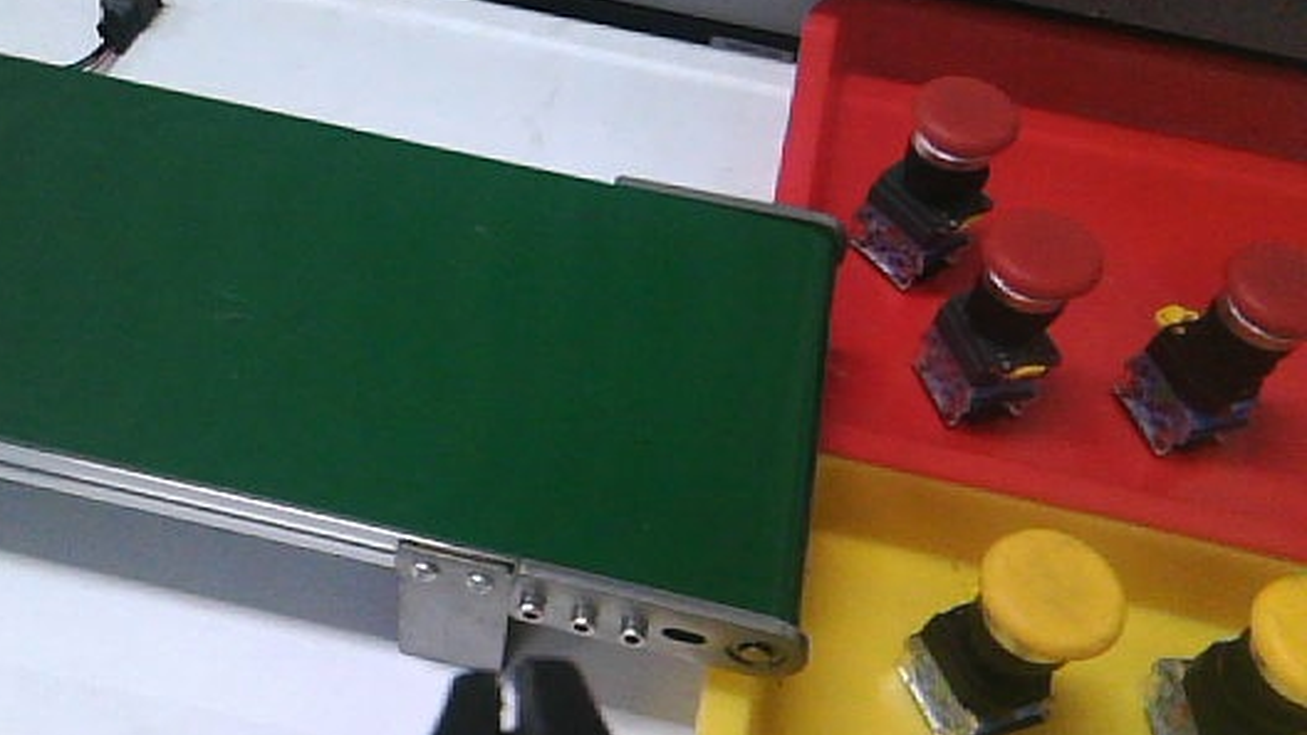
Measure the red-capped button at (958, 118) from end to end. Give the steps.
Real size ≈ 3.5 cm
Opposite edges: (917, 118), (1018, 118)
Size in pixels = 1018 - 917 = 101 px
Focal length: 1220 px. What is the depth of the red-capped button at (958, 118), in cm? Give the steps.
Distance from the camera = focal length × real size / size in pixels = 1220 × 3.5 / 101 = 42.3 cm
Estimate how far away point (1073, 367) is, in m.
0.463
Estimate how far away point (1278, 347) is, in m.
0.388
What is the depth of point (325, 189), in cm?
40.3
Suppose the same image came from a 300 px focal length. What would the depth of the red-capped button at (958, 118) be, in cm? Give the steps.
Distance from the camera = focal length × real size / size in pixels = 300 × 3.5 / 101 = 10.4 cm
